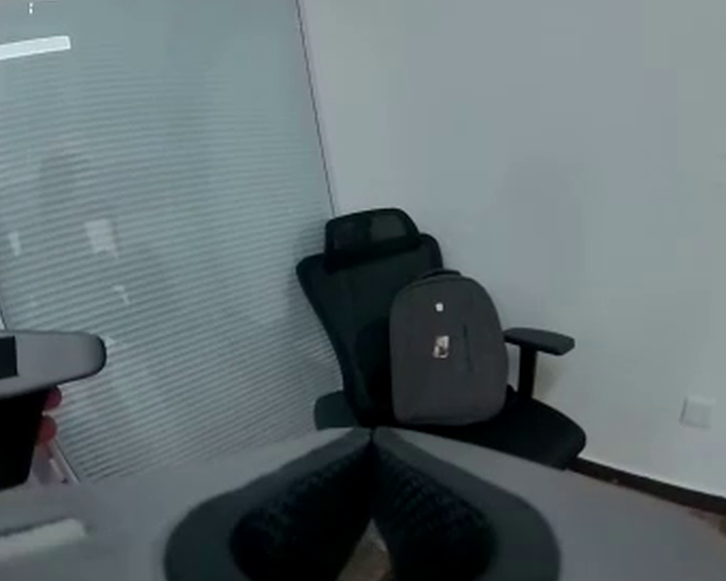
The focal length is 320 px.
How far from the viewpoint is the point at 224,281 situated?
38.13 inches

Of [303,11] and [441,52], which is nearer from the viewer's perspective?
[441,52]

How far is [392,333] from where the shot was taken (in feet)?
3.235

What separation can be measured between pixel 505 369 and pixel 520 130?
0.691 metres

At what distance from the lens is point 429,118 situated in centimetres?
97.0

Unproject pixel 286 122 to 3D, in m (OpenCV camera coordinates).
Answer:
(-0.276, -0.596, 1.042)

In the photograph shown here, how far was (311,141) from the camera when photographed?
3.655 ft

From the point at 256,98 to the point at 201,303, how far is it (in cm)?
70.5

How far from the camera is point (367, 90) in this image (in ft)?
3.454

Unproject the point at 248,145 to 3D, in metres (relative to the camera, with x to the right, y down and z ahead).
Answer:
(-0.382, -0.475, 0.970)

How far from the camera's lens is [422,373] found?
92.5cm

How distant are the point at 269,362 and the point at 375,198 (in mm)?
717

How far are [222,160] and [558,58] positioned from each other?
103.4cm

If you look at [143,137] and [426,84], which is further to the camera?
[426,84]

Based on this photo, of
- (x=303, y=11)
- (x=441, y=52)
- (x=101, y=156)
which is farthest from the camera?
(x=303, y=11)

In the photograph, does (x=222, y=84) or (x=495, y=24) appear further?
(x=222, y=84)

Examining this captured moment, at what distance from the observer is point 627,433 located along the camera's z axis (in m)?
0.863

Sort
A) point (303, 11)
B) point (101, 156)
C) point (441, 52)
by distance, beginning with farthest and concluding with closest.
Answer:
point (303, 11)
point (441, 52)
point (101, 156)

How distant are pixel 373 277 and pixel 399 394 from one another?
1.364 feet

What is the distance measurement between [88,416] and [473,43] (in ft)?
5.138

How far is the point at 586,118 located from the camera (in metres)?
0.685

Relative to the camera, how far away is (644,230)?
68.5cm

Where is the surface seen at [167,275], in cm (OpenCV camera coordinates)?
(-57.1, -3.8, 85.7)
